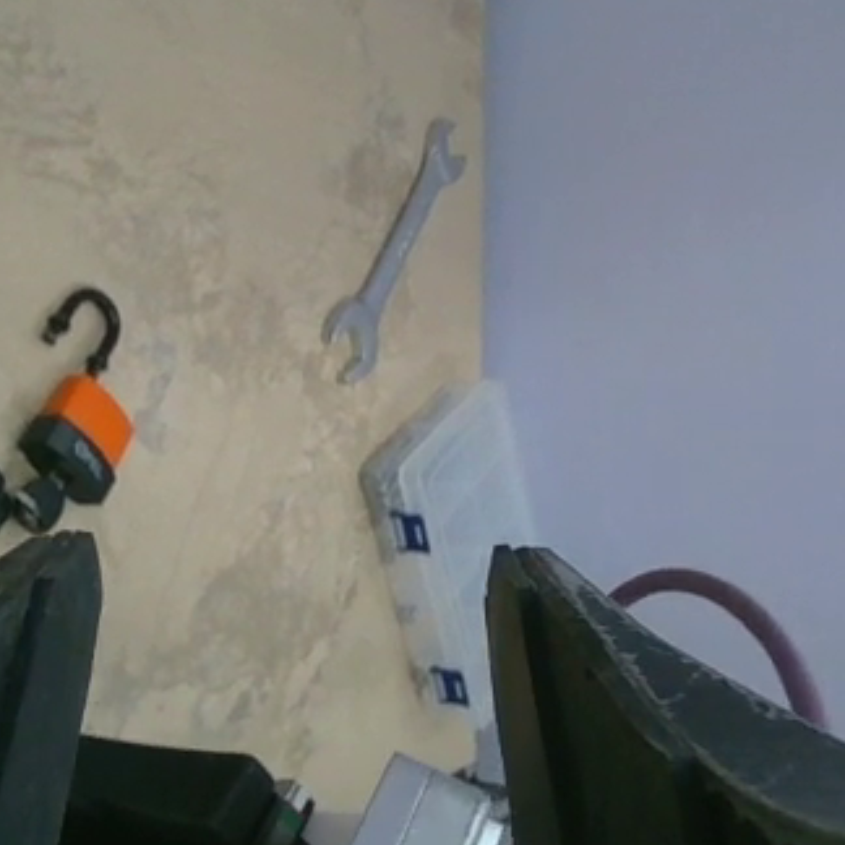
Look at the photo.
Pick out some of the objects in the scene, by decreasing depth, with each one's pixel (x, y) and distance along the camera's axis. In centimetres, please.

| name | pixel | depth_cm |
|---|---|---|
| metal wrench | [358, 316] | 69.3 |
| orange and black padlock | [76, 444] | 47.7 |

